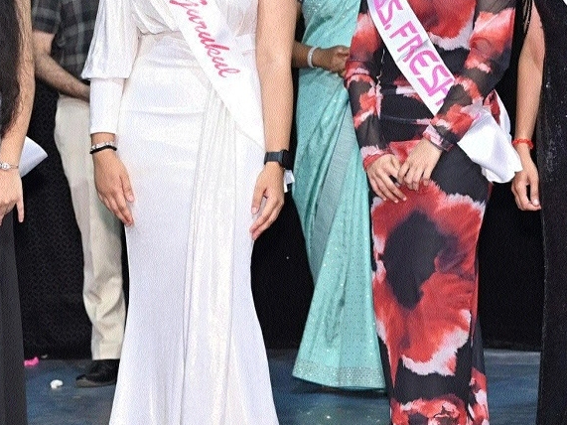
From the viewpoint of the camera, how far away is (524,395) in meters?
4.81

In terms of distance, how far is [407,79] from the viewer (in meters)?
3.58

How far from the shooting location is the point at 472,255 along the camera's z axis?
3.59 meters

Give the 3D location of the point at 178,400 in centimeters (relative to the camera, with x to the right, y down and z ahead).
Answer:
(-22, 39, 351)

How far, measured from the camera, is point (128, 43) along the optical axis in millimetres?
3559

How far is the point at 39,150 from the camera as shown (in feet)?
12.1

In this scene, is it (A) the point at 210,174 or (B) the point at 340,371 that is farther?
(B) the point at 340,371

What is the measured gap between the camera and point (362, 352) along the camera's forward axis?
488 cm

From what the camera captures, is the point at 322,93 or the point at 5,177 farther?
the point at 322,93

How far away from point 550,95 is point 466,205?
0.96ft

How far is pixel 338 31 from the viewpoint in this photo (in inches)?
193

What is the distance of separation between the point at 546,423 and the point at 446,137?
25.2 inches

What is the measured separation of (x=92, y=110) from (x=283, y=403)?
4.88 feet

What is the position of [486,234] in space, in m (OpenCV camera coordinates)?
(0.66, 0.07, 5.52)

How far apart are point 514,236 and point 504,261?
9 centimetres

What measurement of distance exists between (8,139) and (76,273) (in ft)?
7.01

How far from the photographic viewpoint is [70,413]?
4697 mm

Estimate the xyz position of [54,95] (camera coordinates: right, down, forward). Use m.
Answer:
(-0.76, -0.39, 5.59)

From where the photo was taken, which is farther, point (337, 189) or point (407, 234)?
point (337, 189)

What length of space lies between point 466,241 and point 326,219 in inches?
55.6

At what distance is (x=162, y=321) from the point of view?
11.6ft
